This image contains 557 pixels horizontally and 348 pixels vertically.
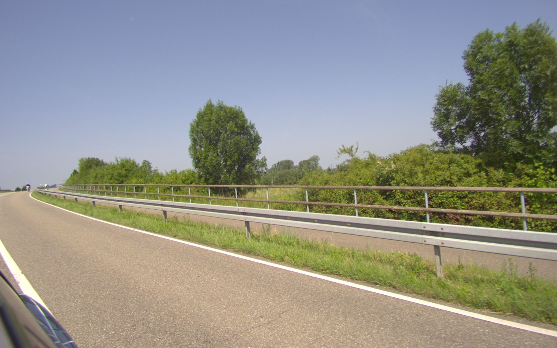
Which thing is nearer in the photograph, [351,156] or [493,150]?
[493,150]

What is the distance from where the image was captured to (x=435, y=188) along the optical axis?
787 cm

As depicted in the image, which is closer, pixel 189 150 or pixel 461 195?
pixel 461 195

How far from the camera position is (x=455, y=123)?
8508 millimetres

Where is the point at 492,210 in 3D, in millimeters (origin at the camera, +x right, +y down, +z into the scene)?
(5992, 990, 7949)

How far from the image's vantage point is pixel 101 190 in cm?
2993

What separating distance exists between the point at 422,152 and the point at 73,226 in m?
12.5

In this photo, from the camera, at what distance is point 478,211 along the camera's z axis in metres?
7.95

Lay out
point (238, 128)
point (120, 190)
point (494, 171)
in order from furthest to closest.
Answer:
point (120, 190) > point (238, 128) > point (494, 171)

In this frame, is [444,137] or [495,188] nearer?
[495,188]

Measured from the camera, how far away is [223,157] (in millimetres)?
17070

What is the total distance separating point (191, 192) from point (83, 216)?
5.69 m

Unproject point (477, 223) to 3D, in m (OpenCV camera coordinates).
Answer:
(5.52, 1.33, 7.86)

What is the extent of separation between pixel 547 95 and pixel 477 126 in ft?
6.75

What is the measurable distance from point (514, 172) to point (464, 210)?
5.17 ft

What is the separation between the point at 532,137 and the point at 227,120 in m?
14.2

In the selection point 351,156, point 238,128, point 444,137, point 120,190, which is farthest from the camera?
point 120,190

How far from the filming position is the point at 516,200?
290 inches

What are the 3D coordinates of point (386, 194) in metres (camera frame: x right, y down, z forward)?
(3.71, 0.69, 9.59)

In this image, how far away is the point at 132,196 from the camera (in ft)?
69.8

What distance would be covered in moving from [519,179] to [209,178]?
47.3 ft

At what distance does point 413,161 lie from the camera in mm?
9458

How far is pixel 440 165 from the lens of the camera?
843 cm
